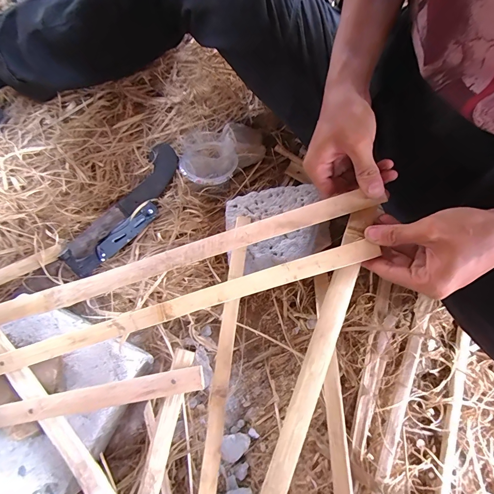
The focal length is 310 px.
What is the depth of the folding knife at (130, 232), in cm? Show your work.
Opposite edges: (97, 258), (157, 206)
True size across the line of sight ≈ 12.8 cm
Apparent size = √((157 − 97)² + (258 − 206)²) = 79 px
Distance from the camera = focal length × true size / apparent size = 310 × 12.8 / 79 = 50.2 cm
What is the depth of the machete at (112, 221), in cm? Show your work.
Opposite edges: (177, 157), (73, 272)
True size across the line of sight ≈ 25.7 cm
Apparent size = √((177 − 73)² + (272 − 157)²) = 155 px
Distance from the camera = focal length × true size / apparent size = 310 × 25.7 / 155 = 51.4 cm
